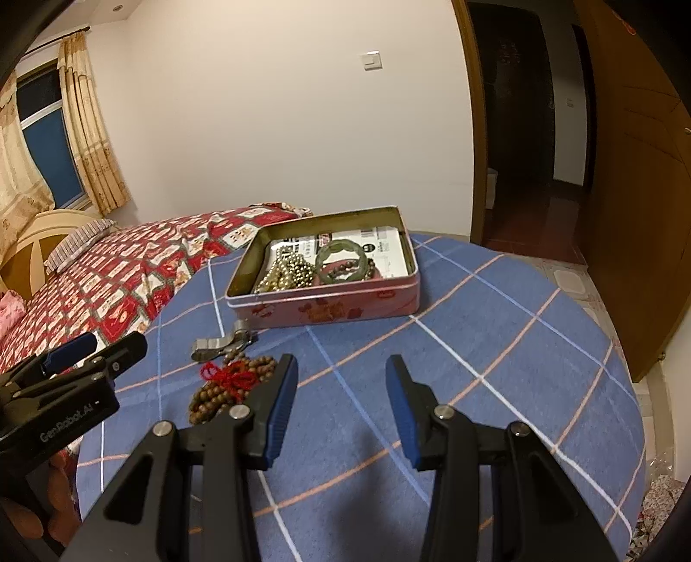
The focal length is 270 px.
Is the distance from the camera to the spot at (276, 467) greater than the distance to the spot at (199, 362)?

no

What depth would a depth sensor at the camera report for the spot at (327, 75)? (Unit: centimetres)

98.4 centimeters

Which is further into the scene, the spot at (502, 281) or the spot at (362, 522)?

the spot at (502, 281)

